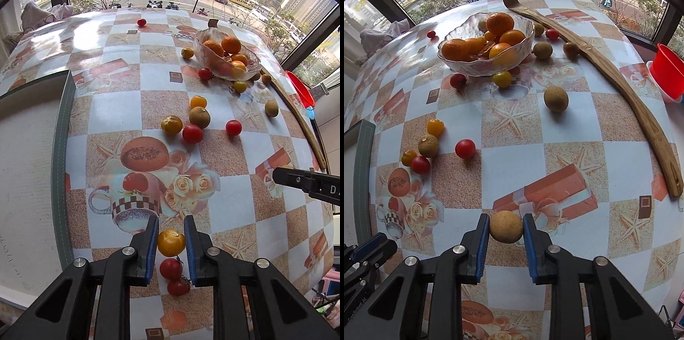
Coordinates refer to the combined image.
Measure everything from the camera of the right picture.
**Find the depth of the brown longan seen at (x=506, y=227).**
Roughly 10.7 cm.

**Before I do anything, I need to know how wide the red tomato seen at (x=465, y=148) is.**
About 2.2 cm.

